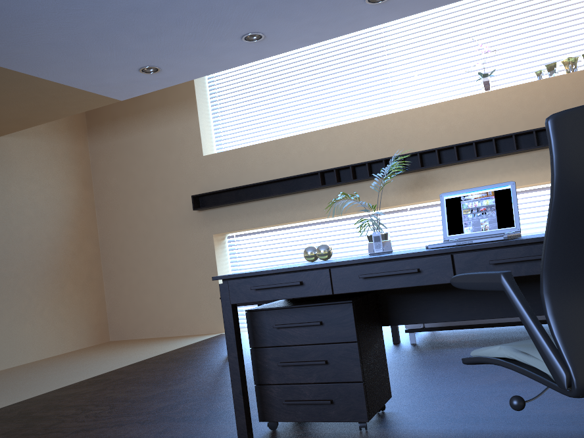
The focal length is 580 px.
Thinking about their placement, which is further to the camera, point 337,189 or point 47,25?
point 337,189

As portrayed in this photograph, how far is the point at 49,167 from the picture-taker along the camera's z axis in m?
8.42

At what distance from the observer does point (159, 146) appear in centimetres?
866

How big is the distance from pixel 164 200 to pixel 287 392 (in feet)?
19.5

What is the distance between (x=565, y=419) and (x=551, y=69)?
482 cm

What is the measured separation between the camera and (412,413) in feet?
10.6

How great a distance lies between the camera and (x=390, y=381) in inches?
159

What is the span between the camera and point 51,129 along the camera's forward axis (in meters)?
8.56

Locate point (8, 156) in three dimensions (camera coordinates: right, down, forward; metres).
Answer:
(-3.83, -0.85, 7.80)

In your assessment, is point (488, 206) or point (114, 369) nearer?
point (488, 206)

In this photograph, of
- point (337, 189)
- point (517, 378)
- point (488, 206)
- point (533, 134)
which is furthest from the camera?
point (337, 189)

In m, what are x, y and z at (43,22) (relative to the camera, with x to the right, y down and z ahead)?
(-1.97, -1.55, 4.57)

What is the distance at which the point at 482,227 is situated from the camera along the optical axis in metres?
2.99

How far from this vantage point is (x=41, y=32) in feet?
15.6

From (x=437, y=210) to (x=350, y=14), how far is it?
3.03 m

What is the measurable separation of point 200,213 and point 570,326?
723 cm

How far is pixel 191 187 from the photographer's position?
8.43 metres

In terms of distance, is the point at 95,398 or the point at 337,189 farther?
the point at 337,189

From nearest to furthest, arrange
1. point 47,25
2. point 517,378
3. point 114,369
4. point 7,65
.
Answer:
point 517,378, point 47,25, point 7,65, point 114,369

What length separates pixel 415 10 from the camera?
5.38 m

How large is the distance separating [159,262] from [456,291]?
606 cm

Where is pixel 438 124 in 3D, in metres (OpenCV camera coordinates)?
(1.75, -1.13, 7.01)

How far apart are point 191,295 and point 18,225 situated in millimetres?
2526
